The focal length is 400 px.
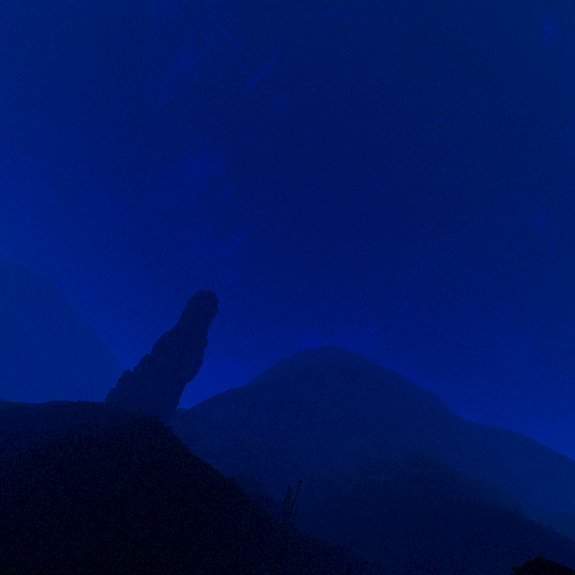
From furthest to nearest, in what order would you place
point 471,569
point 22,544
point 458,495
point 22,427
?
point 458,495 > point 22,427 > point 471,569 > point 22,544

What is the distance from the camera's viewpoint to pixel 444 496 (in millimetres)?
50637

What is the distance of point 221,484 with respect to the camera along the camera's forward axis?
3156 cm

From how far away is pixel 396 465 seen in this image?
6300 centimetres

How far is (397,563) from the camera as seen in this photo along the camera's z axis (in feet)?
132

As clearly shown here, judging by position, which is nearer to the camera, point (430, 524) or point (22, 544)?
point (22, 544)

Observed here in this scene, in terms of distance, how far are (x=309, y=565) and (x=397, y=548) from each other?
16931mm

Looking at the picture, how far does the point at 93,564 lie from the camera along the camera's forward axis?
69.2 ft

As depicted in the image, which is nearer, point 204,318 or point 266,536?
point 266,536

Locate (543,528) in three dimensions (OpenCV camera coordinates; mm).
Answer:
(29376, 28167, 46047)

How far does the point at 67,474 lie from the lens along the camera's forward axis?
2762cm

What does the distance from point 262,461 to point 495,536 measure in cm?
3681

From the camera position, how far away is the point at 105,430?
37.4 meters

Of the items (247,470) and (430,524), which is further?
(247,470)

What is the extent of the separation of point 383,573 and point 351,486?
55.9ft

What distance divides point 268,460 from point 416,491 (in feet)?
88.2

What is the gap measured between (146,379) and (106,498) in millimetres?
40173

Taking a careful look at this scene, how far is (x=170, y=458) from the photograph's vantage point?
3079cm

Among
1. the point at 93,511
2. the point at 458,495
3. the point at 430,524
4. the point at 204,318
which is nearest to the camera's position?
the point at 93,511

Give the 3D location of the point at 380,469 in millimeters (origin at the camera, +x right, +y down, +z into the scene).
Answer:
(14908, 29971, 63480)

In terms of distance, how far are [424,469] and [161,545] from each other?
1829 inches

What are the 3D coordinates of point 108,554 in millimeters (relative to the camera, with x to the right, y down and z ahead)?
(-10820, 16221, 21810)

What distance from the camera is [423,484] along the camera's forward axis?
54798 millimetres
